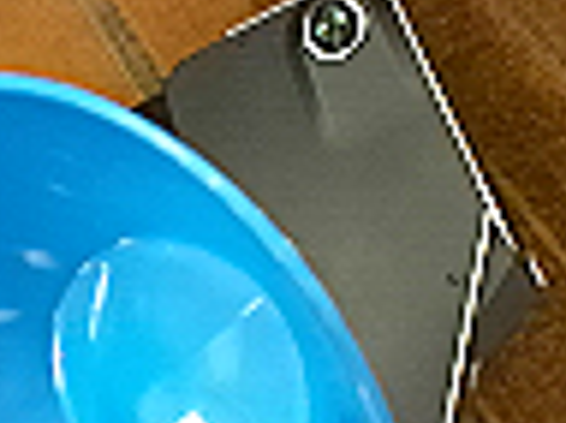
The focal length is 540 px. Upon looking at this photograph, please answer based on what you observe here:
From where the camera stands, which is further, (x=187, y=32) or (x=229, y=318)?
(x=187, y=32)

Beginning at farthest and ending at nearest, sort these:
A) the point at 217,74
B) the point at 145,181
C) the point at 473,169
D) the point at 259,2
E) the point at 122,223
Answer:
1. the point at 259,2
2. the point at 217,74
3. the point at 473,169
4. the point at 122,223
5. the point at 145,181

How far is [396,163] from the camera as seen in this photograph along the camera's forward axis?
46.8 centimetres

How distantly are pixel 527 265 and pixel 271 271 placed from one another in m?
0.401

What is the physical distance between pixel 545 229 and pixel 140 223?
0.627m

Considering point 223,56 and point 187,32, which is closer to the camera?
point 223,56

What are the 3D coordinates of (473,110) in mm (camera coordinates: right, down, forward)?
(246, -131, 710)

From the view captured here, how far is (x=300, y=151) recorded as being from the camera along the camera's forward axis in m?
0.499

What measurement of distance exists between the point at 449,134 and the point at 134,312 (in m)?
0.361

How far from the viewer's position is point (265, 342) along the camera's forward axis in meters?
0.160

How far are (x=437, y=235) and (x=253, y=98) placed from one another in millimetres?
220

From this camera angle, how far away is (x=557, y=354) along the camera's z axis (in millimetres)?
659

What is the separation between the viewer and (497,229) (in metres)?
0.441

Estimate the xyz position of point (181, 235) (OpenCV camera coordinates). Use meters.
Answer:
(-0.031, 0.007, 0.163)

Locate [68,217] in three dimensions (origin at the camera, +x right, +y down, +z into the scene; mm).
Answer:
(-65, 2, 161)

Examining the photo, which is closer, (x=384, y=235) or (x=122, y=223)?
(x=122, y=223)

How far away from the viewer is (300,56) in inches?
19.75

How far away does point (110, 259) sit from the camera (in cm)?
17.5

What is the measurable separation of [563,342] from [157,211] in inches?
25.52

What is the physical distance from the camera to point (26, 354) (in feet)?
0.576

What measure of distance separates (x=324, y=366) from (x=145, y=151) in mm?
68

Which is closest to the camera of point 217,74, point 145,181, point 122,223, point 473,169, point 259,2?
point 145,181

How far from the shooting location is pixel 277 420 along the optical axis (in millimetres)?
158
